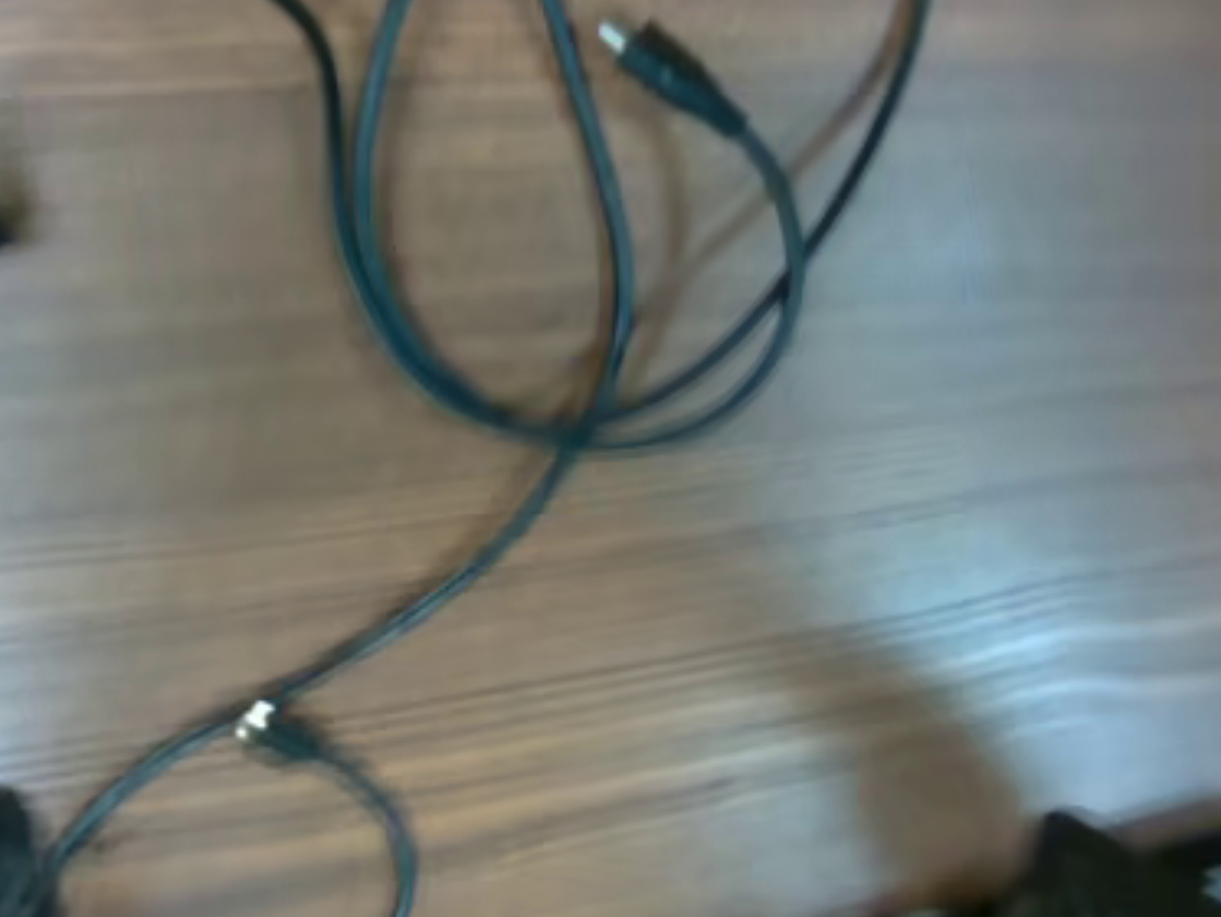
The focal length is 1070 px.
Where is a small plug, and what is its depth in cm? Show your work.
Location: (656, 60)
Opposite edges: (607, 21), (743, 129)
Span in pixels = √((743 − 607)² + (129 − 21)²) = 174 px
Actual span ≈ 5.4 cm
Depth = focal length × actual span ÷ span in pixels = 1070 × 5.4 ÷ 174 = 33.2 cm
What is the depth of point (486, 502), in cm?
36.1
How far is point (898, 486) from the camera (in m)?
0.405
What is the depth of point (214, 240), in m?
0.316
